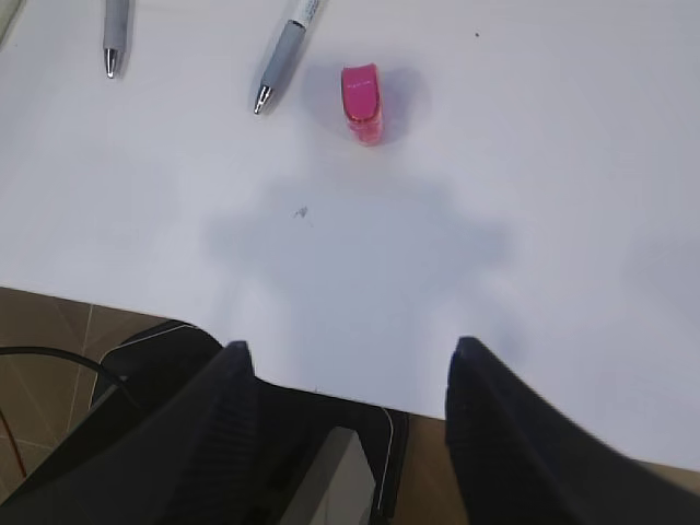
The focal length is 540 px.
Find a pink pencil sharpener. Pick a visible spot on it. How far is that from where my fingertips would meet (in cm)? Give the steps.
Where the fingertips would meet: pixel (346, 354), depth ≈ 12.1 cm
Pink pencil sharpener: pixel (361, 81), depth ≈ 27.5 cm
Forward = object depth - fingertip depth = 27.5 - 12.1 = 15.4 cm
Right of the fingertips ≈ 0.6 cm
Down from the fingertips ≈ -10.7 cm
Distance = √(forward² + right² + down²) = √(15.4² + 0.6² + (-10.7)²) = 18.8 cm
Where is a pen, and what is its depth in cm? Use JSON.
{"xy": [290, 41], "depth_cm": 30.5}
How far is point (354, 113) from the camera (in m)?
0.27
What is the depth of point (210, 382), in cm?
9.6
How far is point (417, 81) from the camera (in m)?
0.30
